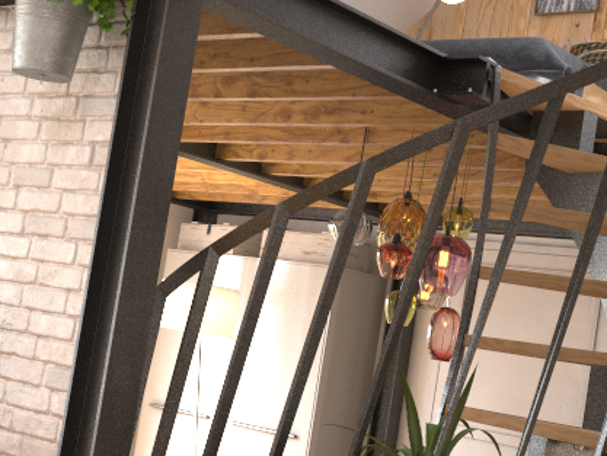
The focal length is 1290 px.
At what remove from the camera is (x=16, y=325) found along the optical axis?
372cm

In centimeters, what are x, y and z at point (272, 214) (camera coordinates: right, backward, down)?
(-8, -343, -3)

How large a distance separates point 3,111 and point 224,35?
748 mm

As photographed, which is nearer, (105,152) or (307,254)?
(105,152)

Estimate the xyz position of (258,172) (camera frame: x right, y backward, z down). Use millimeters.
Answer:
(-257, -7266, -311)

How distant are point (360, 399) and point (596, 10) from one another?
2.85 m

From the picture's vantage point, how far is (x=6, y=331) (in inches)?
147

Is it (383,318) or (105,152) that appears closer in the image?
(105,152)

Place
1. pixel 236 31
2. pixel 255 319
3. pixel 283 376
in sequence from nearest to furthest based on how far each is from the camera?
pixel 255 319, pixel 236 31, pixel 283 376

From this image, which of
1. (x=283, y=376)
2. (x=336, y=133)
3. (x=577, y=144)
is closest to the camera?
(x=577, y=144)

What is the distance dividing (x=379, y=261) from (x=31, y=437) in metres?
2.18

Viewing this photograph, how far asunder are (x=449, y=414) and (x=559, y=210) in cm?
131

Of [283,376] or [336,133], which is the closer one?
[336,133]

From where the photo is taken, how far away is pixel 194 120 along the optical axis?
5907mm

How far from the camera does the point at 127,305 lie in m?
3.37

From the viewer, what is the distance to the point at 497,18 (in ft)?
27.8

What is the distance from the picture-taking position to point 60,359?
358 centimetres

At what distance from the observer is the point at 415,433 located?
11.1 feet

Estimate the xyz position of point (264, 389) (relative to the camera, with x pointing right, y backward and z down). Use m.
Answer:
(-0.26, -8.43, 1.06)

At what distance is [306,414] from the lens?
819cm

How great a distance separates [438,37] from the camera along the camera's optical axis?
344 inches

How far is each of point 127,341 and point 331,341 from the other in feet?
16.2

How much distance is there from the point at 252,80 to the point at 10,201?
1535mm
